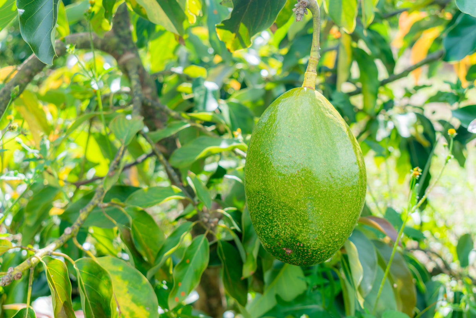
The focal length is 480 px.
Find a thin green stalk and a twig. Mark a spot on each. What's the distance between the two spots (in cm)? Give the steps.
Thin green stalk: pixel (406, 218), depth: about 43.2 cm
Twig: pixel (406, 71), depth: about 72.7 cm
Offset across the image: about 21.0 cm
Depth offset = 72.7 - 43.2 = 29.5 cm
Total distance = sqrt(offset across the image^2 + depth offset^2) = sqrt(21.0^2 + 29.5^2) = 36.2 cm
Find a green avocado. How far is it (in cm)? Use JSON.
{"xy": [303, 179], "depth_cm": 36.8}
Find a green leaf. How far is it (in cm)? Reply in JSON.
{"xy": [203, 149], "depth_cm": 52.4}
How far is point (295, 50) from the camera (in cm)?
68.0
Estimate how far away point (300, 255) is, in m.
0.382
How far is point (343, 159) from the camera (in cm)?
37.4
